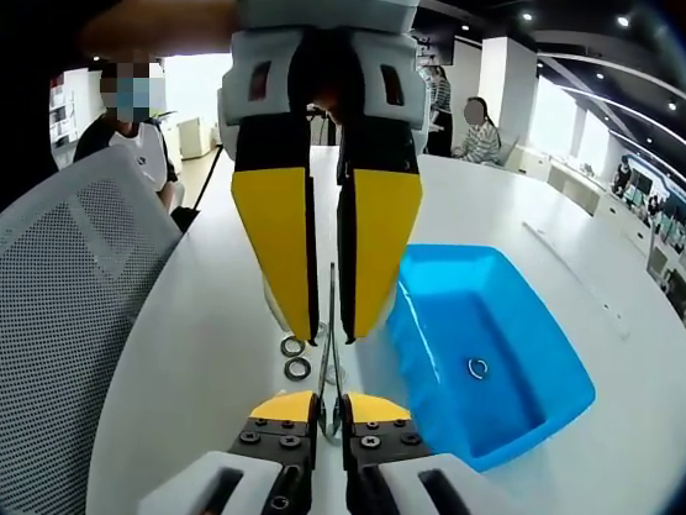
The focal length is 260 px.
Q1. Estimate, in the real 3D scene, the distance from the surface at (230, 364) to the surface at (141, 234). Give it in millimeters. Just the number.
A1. 202

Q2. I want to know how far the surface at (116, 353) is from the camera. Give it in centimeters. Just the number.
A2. 16.2

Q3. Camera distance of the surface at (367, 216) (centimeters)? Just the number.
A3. 6.9

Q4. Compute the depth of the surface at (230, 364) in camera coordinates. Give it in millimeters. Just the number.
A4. 160

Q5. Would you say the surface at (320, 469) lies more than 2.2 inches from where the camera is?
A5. yes

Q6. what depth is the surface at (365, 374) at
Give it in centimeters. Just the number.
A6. 16.6

